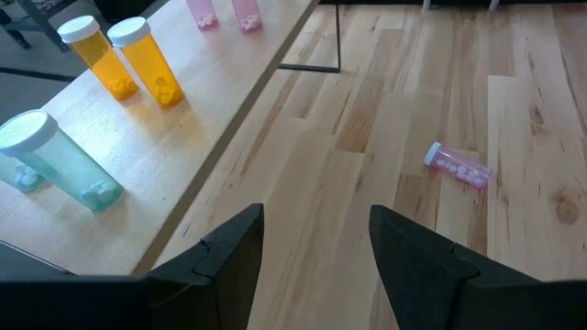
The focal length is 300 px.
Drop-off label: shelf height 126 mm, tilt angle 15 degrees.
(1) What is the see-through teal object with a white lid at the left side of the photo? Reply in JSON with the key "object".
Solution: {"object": "pill bottle"}
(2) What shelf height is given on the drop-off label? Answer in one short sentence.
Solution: The shelf height is 126 mm.
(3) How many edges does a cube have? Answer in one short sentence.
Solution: A cube has 12 edges.
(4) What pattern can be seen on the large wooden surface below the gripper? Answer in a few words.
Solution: Wood grain in joined planks
(5) Give me the depth of the pink bottle seen at (x=458, y=165). I need it in inches. A rough figure will do.
Solution: 12 in
(6) Would the pink bottle seen at (x=458, y=165) go between two walls 2 in apart?
Solution: yes
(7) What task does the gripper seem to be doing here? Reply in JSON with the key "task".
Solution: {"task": "picking up or placing pill bottles"}
